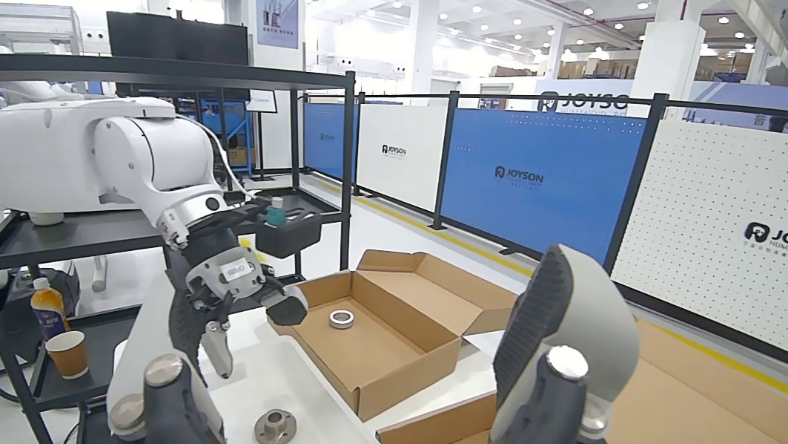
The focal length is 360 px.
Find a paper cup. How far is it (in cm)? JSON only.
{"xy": [67, 349], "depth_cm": 72.4}
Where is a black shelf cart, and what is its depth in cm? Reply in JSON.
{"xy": [17, 243], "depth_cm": 69.4}
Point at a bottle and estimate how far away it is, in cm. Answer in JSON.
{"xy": [47, 303], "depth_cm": 80.2}
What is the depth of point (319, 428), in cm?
45.0
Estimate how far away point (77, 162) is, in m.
0.347
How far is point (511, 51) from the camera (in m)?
5.871
